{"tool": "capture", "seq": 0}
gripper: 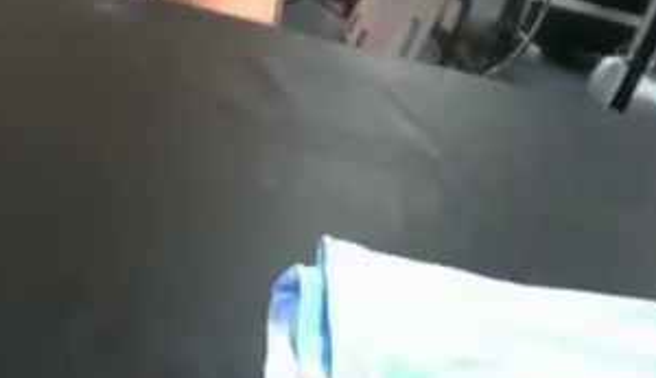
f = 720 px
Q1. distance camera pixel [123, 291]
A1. It's roughly 27.2 centimeters from the lens.

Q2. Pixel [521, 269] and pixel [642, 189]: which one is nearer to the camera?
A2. That's pixel [521, 269].

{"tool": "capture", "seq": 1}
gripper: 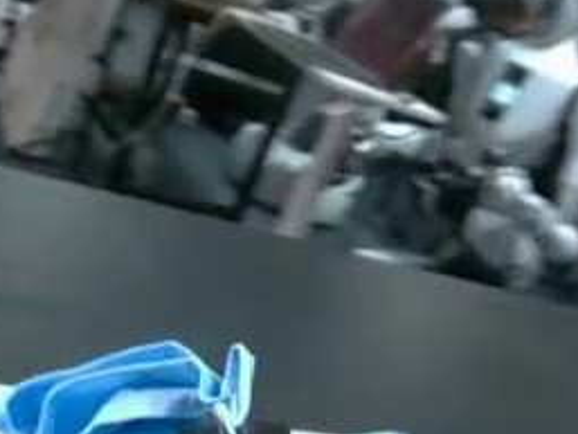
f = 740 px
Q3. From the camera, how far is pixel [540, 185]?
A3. It's 209.6 centimeters away.

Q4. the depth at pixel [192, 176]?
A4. Roughly 320.6 centimeters from the viewpoint.

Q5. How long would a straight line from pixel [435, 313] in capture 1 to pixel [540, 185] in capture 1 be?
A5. roughly 150.2 centimeters

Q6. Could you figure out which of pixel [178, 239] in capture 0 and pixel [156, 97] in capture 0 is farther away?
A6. Pixel [156, 97] in capture 0 is further.

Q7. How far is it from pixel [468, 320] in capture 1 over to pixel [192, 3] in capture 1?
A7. Just about 173.1 centimeters.

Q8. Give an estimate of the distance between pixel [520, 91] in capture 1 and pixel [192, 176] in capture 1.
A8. Around 155.2 centimeters.

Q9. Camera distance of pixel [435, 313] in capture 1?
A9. About 70.5 centimeters from the camera.

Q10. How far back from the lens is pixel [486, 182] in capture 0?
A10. Estimated at 43.3 centimeters.

